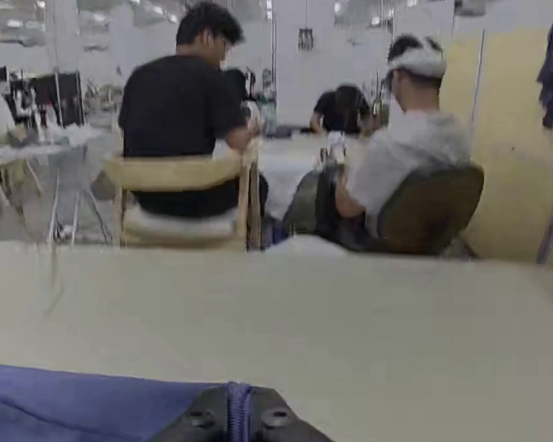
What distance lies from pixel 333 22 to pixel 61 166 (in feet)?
18.40

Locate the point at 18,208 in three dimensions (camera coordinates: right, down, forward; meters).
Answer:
(-2.211, -0.124, 2.680)

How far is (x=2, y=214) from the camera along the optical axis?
259.1 centimetres

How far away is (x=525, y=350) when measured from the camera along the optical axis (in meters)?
0.66

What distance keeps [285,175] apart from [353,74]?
5101 millimetres

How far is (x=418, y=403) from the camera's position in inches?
22.11

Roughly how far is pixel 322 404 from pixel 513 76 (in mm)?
1990

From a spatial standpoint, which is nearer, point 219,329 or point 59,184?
point 219,329

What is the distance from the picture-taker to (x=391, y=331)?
2.442ft

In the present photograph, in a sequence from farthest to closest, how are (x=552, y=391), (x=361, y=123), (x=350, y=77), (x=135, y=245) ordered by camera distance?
(x=350, y=77), (x=361, y=123), (x=135, y=245), (x=552, y=391)

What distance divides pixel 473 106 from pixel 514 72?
0.47 metres

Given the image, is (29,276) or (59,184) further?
(59,184)

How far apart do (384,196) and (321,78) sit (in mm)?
5595

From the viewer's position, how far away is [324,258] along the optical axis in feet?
3.43

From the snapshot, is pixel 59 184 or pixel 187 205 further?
pixel 59 184

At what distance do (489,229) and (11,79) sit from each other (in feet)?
24.20

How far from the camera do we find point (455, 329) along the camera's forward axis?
2.454 feet

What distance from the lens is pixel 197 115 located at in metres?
1.21

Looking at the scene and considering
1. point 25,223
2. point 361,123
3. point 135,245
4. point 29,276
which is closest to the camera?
point 29,276

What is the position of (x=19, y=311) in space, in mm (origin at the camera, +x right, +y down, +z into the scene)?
(-609, 215, 722)

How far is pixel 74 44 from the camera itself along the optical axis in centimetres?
629.5

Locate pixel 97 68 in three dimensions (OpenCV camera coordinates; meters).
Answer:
(-3.573, -3.155, 6.553)

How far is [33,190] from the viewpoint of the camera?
3228 millimetres
